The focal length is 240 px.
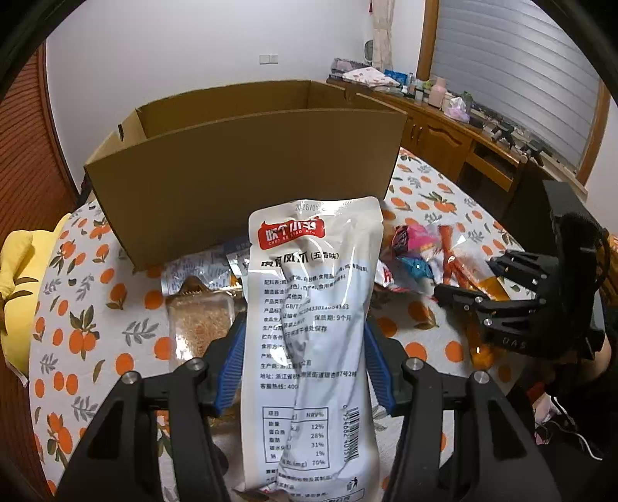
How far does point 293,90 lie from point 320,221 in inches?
13.54

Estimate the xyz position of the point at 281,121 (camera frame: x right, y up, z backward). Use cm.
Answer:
(-2.0, 10.3, -15.9)

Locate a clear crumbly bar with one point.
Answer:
[201,320]

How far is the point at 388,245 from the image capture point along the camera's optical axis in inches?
7.59

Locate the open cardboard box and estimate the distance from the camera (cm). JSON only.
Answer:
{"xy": [240, 185], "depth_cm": 18.6}

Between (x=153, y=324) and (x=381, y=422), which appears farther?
(x=153, y=324)

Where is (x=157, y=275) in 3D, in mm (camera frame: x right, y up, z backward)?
(-143, -19, -194)

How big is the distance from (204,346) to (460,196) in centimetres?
41.4

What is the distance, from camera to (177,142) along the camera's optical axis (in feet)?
0.43

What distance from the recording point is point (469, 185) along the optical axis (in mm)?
1206

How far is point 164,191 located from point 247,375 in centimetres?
14.5

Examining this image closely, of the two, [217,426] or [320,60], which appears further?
[320,60]

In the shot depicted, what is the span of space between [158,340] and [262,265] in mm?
118

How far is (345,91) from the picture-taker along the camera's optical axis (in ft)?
0.91

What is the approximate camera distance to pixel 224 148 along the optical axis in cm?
15.5

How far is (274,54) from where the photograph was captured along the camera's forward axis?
4.768ft

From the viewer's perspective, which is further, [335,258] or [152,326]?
[152,326]

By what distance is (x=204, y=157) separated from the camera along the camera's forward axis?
0.498 feet

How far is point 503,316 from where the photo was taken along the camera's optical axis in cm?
13.6

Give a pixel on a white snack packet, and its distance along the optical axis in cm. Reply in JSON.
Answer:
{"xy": [309, 270], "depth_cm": 11.2}
